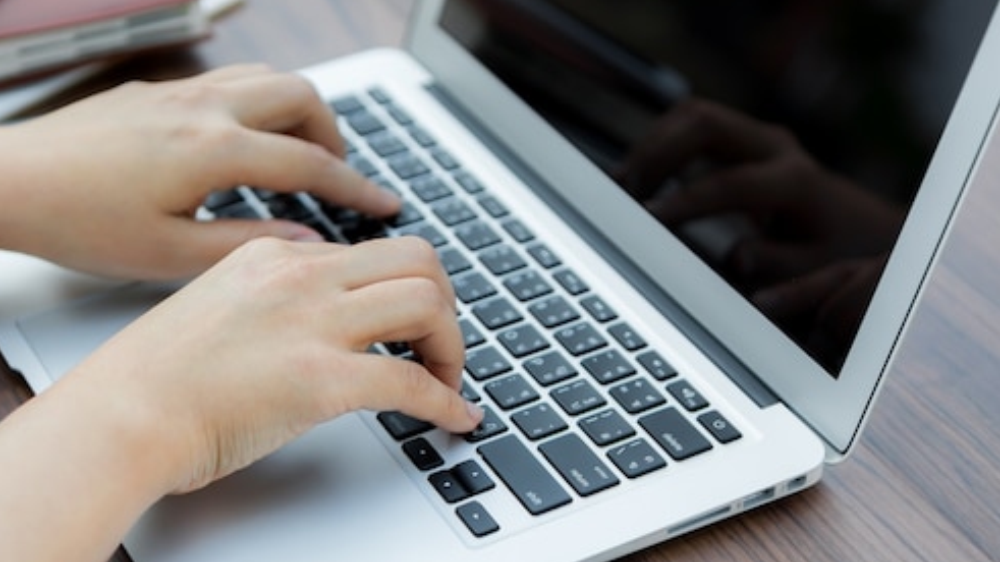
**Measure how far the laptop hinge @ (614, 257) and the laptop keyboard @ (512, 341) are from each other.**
7.1 cm

